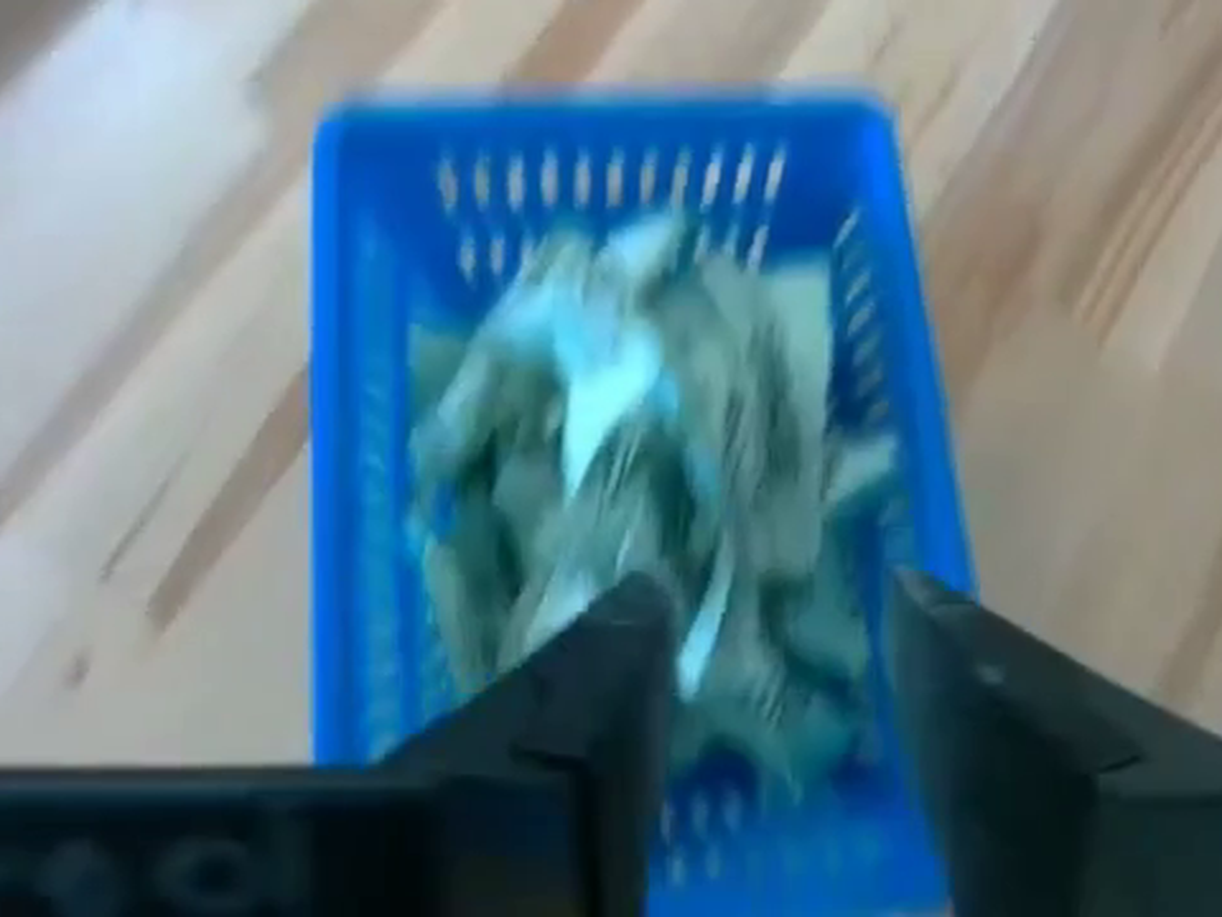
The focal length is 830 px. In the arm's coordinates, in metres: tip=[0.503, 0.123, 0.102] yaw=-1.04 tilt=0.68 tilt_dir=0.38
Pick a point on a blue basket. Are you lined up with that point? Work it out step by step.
Blue basket: pixel (446, 177)
Going straight down, the gripper lands at: (739, 649)
Offset right in the image ~ -0.061 m
Offset up in the image ~ 0.090 m
Image right, in the arm's axes = (cos(yaw), sin(yaw)) = (cos(-1.04), sin(-1.04)) = (0.506, -0.862)
Image up, in the arm's axes = (-sin(yaw), cos(yaw)) = (0.862, 0.506)
Move = offset right * image right + offset up * image up = -0.061 * (0.506, -0.862) + 0.090 * (0.862, 0.506) = (0.047, 0.098) m
Target = tip + move = (0.503, 0.123) + (0.047, 0.098) = (0.550, 0.221) m
Distance to move = sqrt(0.047**2 + 0.098**2) = 0.109 m
Lined up (within 0.02 m)? 0.109 >= 0.02, so no
